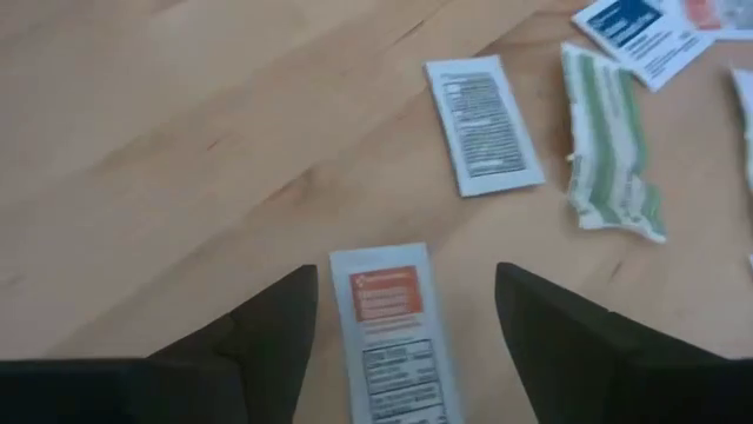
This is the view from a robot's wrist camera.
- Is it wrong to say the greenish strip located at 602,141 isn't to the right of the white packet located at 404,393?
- Yes
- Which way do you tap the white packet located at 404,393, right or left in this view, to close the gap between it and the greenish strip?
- Right
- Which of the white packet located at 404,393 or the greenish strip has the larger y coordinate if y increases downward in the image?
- The white packet
